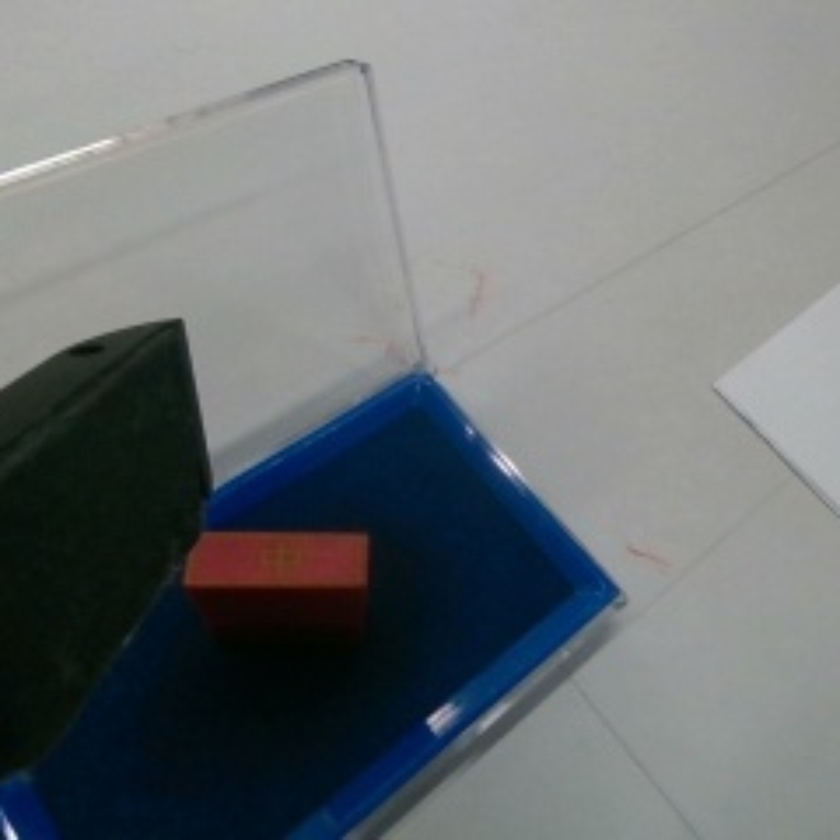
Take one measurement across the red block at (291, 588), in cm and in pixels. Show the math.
Physical size ≈ 3.2 cm
Opposite edges: (187, 588), (369, 588)
Size in the image = 369 - 187 = 182 px
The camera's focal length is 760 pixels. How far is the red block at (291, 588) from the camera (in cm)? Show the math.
Distance from the camera = focal length × physical size / size in the image = 760 × 3.2 / 182 = 13.4 cm
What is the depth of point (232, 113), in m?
0.269
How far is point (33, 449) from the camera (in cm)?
6.1
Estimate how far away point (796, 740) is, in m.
0.198
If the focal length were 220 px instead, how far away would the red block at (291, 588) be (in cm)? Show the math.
Distance from the camera = focal length × physical size / size in the image = 220 × 3.2 / 182 = 3.9 cm
